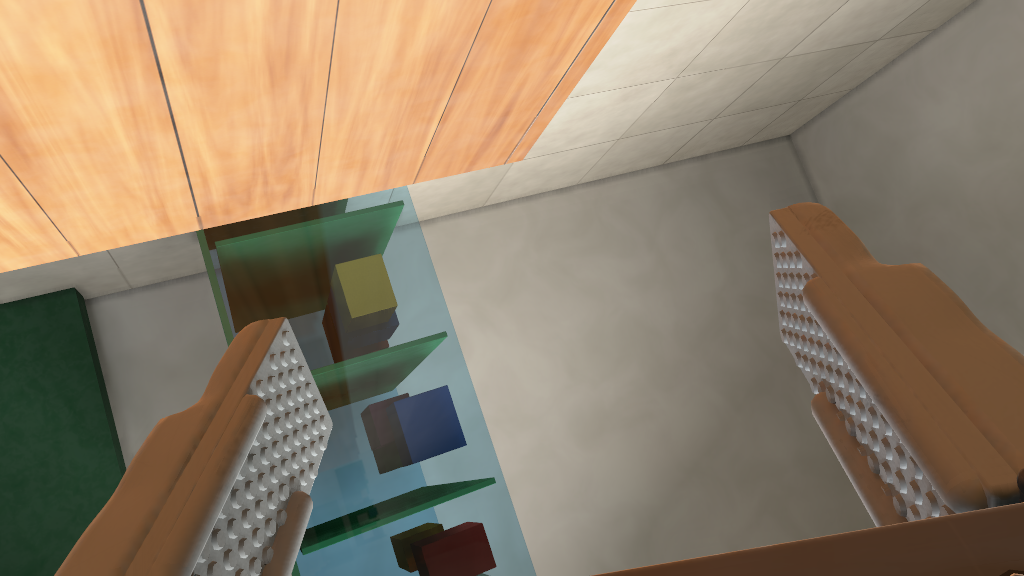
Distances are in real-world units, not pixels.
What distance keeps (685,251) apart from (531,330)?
43.61 inches

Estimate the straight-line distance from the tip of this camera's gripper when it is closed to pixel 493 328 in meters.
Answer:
3.92

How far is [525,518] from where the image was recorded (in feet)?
12.61

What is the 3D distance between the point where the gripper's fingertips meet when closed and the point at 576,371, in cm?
401.9

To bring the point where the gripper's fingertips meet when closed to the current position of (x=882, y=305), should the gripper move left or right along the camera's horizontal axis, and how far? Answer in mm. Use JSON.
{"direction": "right", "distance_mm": 46}

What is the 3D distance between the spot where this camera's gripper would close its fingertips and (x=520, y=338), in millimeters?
3946

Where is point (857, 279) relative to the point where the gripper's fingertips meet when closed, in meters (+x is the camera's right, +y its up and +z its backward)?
(0.046, 0.009, 0.041)

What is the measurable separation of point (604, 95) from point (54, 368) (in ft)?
8.51

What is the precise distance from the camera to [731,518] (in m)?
4.17

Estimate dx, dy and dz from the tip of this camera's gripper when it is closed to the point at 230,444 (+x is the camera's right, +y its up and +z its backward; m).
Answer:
(-0.048, -0.017, 0.036)

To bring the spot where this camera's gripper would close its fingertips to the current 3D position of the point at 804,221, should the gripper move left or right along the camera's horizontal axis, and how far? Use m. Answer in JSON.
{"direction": "right", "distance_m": 0.046}

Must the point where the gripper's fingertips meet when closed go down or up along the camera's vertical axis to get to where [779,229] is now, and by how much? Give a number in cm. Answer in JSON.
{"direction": "up", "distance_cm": 1.8}

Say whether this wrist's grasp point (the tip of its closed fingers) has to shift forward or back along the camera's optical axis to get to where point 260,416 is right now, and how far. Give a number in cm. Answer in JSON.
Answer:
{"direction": "back", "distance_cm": 2.7}

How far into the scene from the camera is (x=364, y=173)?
960 millimetres

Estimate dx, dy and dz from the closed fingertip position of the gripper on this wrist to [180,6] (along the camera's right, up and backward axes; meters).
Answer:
(-0.241, 0.208, -0.390)

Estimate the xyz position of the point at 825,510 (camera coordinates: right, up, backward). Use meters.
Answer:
(1.784, -1.266, -4.345)

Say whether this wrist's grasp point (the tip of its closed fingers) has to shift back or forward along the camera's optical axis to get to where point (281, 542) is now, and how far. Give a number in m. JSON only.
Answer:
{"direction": "back", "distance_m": 0.026}

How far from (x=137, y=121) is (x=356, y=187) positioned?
0.35 m

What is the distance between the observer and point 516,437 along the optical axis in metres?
3.94

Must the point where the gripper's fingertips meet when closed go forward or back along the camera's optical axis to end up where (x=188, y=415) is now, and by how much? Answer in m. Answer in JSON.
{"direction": "back", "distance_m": 0.029}
